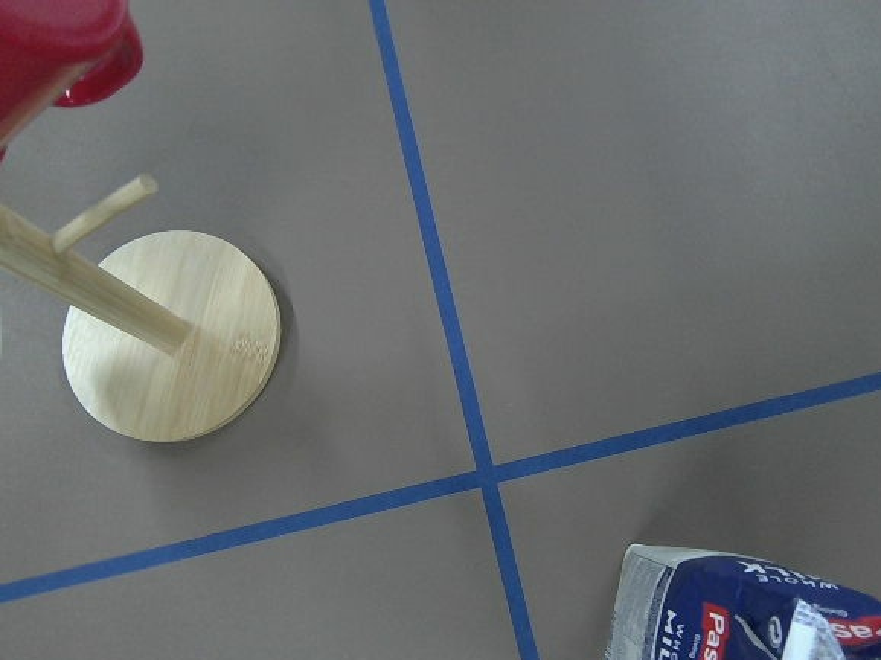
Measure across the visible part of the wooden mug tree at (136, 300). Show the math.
Actual span ≈ 11.5 cm
Edge pixels: (62, 344), (232, 245)
Apparent span = √((232 − 62)² + (344 − 245)²) = 197 px
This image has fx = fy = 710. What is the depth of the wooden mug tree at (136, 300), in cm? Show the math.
Distance from the camera = focal length × actual span / apparent span = 710 × 11.5 / 197 = 41.4 cm
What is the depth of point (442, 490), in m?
0.41
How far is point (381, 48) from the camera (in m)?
0.47
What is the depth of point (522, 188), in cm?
44.6
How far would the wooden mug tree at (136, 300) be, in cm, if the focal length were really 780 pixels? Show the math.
Distance from the camera = focal length × actual span / apparent span = 780 × 11.5 / 197 = 45.5 cm
